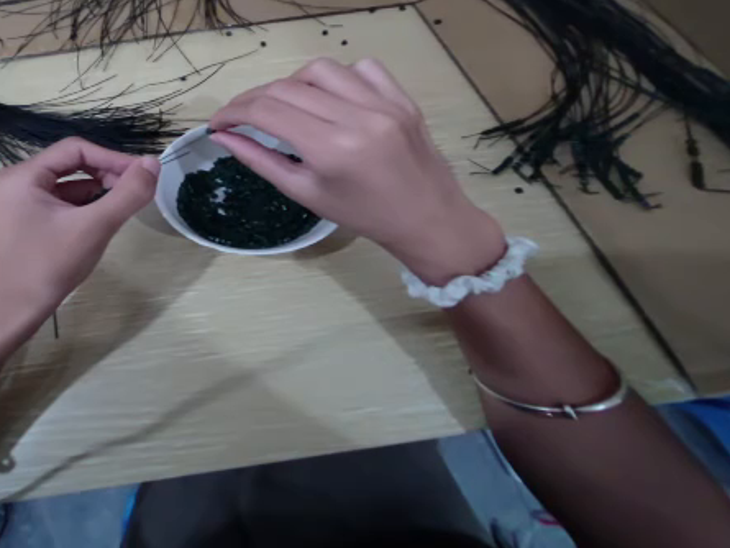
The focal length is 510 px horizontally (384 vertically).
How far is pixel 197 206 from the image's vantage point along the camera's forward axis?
319mm

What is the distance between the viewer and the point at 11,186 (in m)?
0.19

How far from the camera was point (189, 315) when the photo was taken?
0.32m

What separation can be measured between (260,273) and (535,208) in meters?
0.19

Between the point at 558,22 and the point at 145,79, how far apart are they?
0.34 m

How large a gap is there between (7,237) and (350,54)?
33.8 cm

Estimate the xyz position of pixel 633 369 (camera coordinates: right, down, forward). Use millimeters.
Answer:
(131, 60, 376)

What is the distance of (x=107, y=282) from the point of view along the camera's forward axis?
0.31m

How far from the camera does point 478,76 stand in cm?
41.6

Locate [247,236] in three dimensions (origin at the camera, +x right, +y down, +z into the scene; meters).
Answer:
(-0.068, -0.026, 0.314)

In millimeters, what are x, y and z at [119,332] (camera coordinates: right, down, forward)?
(-142, 52, 300)

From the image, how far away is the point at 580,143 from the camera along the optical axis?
1.318 feet

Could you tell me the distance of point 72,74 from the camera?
0.33 metres

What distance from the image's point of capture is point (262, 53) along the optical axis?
378mm

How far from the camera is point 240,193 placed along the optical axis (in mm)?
336

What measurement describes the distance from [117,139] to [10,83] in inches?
4.61
